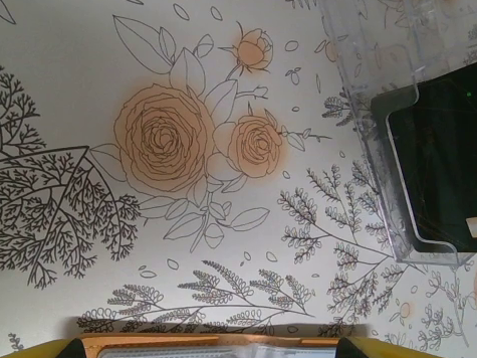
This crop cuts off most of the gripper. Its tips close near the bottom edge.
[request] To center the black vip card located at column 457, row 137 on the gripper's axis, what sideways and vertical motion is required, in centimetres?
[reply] 11.3 to the right, 2.6 up
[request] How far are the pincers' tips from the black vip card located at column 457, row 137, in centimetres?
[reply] 15.5
